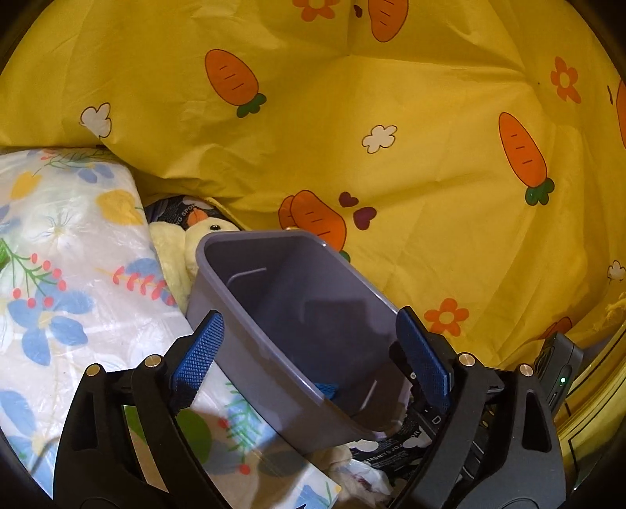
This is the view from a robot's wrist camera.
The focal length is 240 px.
<question>Point column 351, row 310 — depth? Reply in plain English.</question>
<answer>Relative to the camera, point column 351, row 310 sits at a depth of 355 mm.</answer>
<question>Depth of point column 244, row 136 from the viewer? Reply in plain English.</question>
<answer>From where the picture was taken, point column 244, row 136 is about 454 mm away.</answer>
<question>What's the camera depth reading for point column 112, row 313? Reply in plain English.</question>
<answer>The image puts point column 112, row 313 at a depth of 158 mm.</answer>
<question>Who's farther from the camera here, point column 504, row 315 or point column 368, row 402? Reply in plain English.</question>
<answer>Seen from the camera, of point column 504, row 315 and point column 368, row 402 the further one is point column 504, row 315.</answer>
<question>Please estimate how far point column 452, row 191 lies from point column 244, row 136. Reply in plain English.</question>
<answer>Point column 452, row 191 and point column 244, row 136 sit about 421 mm from each other.</answer>
<question>What's the camera depth reading for point column 466, row 276? Reply in plain English.</question>
<answer>Point column 466, row 276 is at a depth of 352 mm.</answer>
<question>Tell me the distance from the viewpoint to point column 452, row 191. Reply in plain English.</question>
<answer>In this image, the depth of point column 452, row 191 is roughly 346 mm.</answer>
